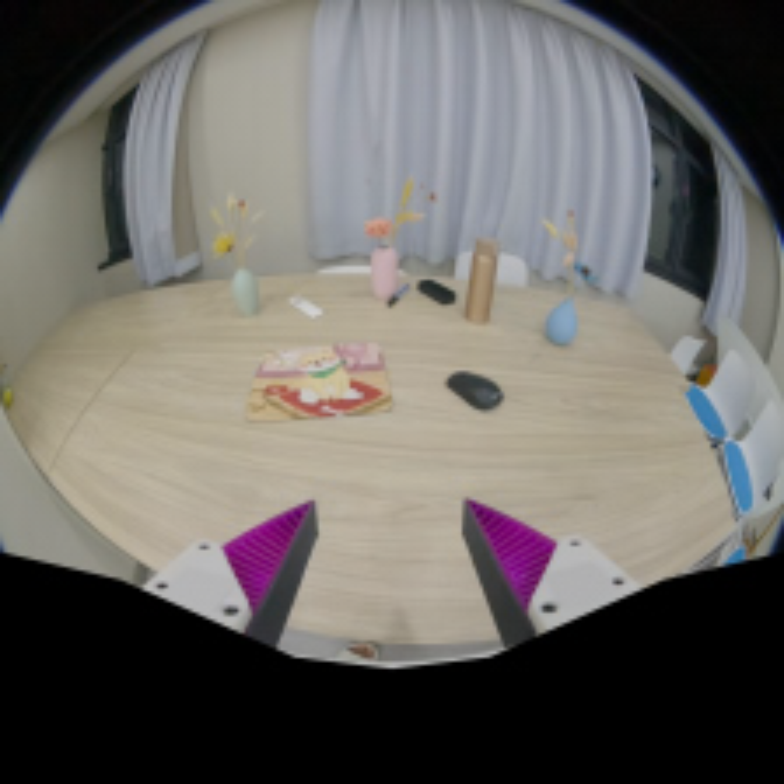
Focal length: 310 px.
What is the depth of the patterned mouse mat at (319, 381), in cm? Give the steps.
Actual size ≈ 25.3 cm
Opposite edges: (254, 387), (387, 376)
Apparent size = √((387 - 254)² + (387 - 376)²) = 133 px
Distance from the camera = focal length · actual size / apparent size = 310 · 25.3 / 133 = 59.0 cm
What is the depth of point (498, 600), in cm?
8.5
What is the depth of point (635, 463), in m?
0.417
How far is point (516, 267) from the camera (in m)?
1.271
